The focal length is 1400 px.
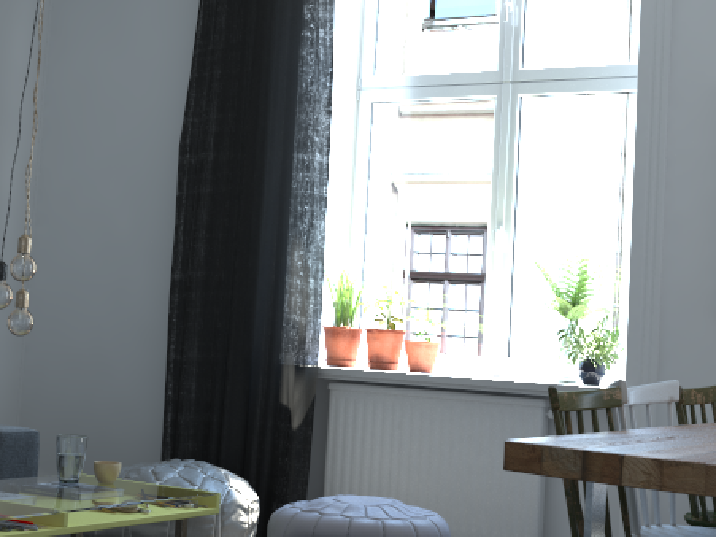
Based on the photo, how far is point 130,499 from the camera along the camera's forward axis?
29.6 feet

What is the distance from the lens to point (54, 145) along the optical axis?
6.92 m

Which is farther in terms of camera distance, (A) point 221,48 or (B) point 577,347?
(A) point 221,48

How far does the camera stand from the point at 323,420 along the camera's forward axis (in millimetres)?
6151

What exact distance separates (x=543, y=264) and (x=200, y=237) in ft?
4.97

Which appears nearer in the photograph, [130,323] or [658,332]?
[658,332]

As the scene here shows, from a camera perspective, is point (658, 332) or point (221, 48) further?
point (221, 48)

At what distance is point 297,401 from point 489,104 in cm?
159

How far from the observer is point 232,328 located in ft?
20.0

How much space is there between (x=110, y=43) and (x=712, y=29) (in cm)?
298

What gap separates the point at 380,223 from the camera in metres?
6.50

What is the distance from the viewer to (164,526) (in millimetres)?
5225

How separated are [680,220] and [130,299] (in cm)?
267

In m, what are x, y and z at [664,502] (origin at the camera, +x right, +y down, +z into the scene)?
(1.14, 0.87, 5.23)

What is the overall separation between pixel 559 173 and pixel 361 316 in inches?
45.8

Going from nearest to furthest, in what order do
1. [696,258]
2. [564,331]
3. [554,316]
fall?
1. [696,258]
2. [564,331]
3. [554,316]

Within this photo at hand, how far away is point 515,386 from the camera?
5.53 m

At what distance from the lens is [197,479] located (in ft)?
17.6

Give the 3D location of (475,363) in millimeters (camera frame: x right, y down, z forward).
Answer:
(519, 414, 6191)

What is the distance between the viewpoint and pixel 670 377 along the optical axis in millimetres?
5251

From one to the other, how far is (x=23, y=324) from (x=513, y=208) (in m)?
2.75

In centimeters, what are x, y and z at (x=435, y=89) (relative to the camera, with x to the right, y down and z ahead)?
(36, -82, 638)

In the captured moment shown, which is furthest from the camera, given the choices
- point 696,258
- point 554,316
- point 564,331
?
point 554,316
